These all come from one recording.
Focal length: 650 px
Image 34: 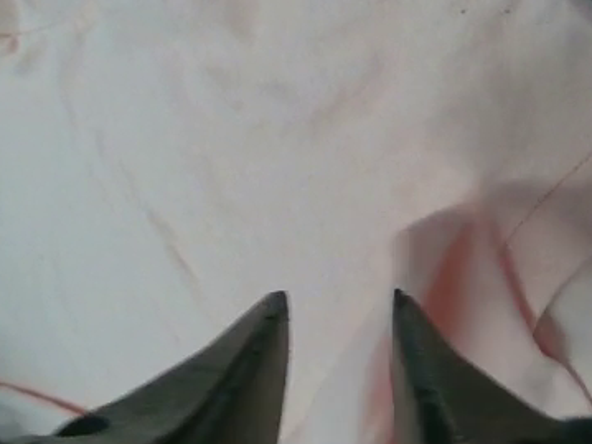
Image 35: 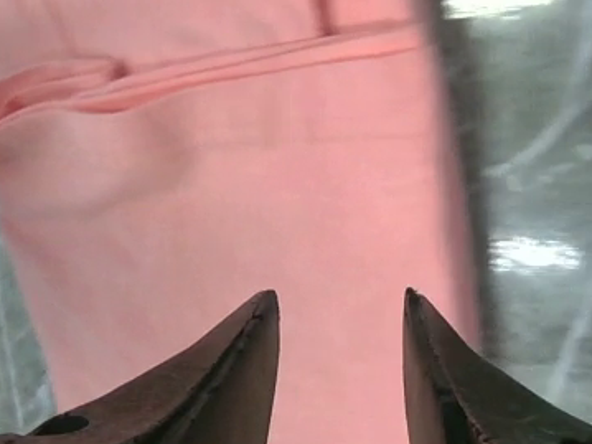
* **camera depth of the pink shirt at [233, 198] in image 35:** 9.8 in
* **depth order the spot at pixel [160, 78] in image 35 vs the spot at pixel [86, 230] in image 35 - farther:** The spot at pixel [86, 230] in image 35
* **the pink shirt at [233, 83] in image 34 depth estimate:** 8.7 in
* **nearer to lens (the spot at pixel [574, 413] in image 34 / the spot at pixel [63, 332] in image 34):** The spot at pixel [574, 413] in image 34
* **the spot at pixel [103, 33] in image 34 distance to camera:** 10.2 in
